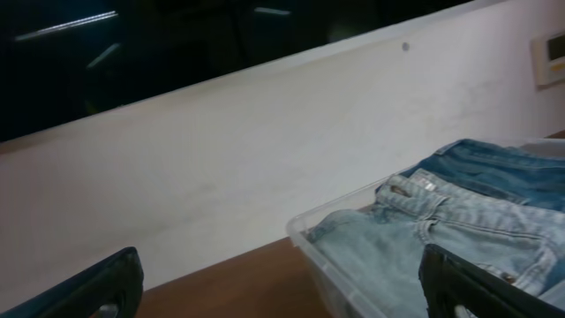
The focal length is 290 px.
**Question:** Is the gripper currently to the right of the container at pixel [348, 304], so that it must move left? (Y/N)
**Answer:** N

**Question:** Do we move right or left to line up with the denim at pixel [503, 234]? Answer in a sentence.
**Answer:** To bring the tool in line with the denim at pixel [503, 234], nudge it right.

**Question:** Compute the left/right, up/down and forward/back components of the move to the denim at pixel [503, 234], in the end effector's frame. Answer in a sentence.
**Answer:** Measured from the fingertips in the gripper frame, the denim at pixel [503, 234] lies 204 mm right, 105 mm down and 135 mm forward.

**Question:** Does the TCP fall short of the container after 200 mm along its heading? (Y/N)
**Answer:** N

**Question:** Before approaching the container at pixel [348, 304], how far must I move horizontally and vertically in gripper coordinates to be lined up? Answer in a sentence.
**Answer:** Aligning the claw with the container at pixel [348, 304] in the gripper's frame takes 58 mm right and 152 mm down.

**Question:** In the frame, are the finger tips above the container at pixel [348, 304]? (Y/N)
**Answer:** Y.

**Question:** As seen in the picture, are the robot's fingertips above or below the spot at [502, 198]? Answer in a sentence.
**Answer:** The robot's fingertips appear below the spot at [502, 198] in the picture.

